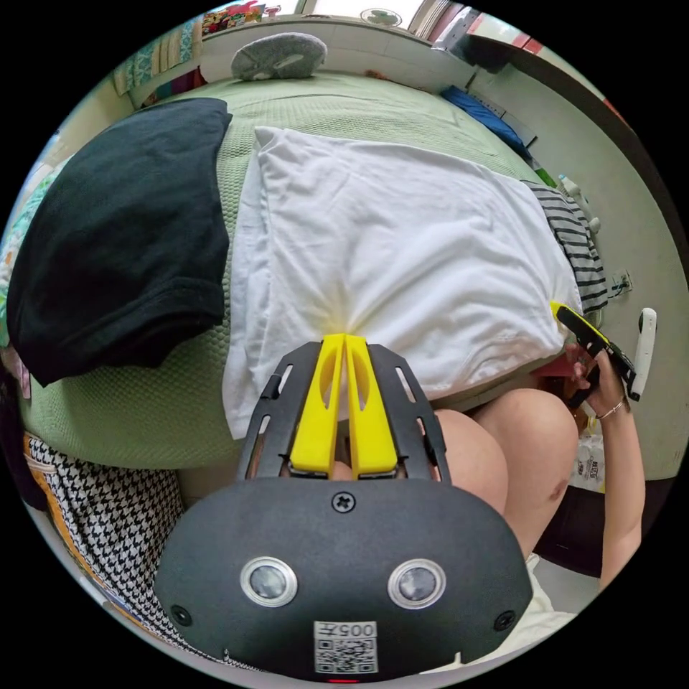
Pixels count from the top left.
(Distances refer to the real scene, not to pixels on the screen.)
dist the spot at x=425, y=331 to the spot at x=205, y=197 - 8 inches
dist the spot at x=296, y=293 to the spot at x=322, y=226 - 3 inches
dist the spot at x=230, y=419 to the spot at x=473, y=334 - 9 inches
the spot at x=205, y=197 depth from viewpoint - 4 inches
the spot at x=197, y=421 depth from viewpoint - 6 inches
